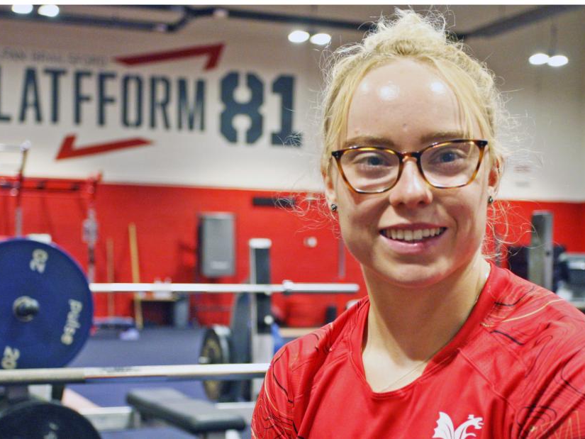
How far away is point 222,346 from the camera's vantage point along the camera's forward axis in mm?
4578

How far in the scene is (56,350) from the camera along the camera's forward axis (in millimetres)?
3066

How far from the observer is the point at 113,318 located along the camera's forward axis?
935 centimetres

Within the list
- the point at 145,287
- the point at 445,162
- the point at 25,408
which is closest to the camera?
the point at 445,162

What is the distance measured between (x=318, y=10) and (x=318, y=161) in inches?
389

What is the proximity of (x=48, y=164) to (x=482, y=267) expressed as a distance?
9408 millimetres

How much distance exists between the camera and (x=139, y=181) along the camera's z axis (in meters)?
10.1

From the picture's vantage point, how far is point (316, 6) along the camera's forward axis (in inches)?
414

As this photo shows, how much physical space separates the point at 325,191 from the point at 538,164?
432mm

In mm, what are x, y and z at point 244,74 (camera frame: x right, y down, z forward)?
(-708, -2159, 10604)

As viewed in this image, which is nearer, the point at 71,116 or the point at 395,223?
the point at 395,223

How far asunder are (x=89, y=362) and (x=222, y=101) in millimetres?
4829

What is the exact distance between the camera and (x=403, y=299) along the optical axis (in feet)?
3.41

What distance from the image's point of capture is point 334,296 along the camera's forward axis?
10.7 meters

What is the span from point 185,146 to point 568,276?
6110 millimetres

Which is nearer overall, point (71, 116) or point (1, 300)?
point (1, 300)

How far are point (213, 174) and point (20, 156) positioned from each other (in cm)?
261

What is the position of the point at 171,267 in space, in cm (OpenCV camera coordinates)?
(-174, 69, 1024)

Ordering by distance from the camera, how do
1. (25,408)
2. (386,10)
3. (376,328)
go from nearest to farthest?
(376,328) → (25,408) → (386,10)

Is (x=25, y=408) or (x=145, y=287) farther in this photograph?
(x=145, y=287)

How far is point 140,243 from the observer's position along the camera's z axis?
10052 millimetres

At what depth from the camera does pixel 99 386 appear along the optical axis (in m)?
5.85

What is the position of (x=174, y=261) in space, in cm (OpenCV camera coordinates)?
(-170, 60, 1027)
